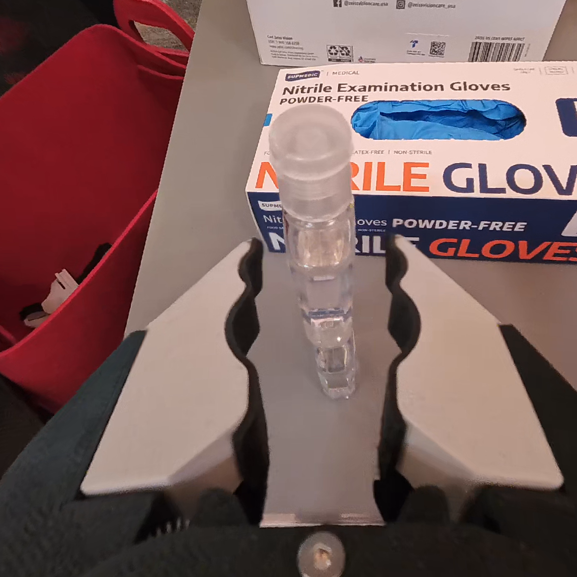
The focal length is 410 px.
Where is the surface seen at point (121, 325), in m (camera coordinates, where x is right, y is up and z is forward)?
(-0.150, -0.035, 0.398)

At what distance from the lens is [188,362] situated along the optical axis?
0.087 m

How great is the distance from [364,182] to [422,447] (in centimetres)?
17.3

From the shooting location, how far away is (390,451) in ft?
0.247

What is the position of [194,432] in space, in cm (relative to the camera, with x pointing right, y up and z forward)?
(-1.5, -2.5, 7.3)

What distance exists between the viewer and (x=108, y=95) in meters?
0.603

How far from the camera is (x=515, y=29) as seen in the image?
11.15 inches

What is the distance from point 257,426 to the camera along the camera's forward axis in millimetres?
77

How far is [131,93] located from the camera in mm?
622

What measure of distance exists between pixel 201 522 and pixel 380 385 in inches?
7.05

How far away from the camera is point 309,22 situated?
0.328 m

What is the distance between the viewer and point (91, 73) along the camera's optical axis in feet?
1.896

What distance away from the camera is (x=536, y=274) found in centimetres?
23.7

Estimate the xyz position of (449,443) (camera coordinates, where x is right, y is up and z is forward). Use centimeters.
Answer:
(2.8, -2.6, 6.6)
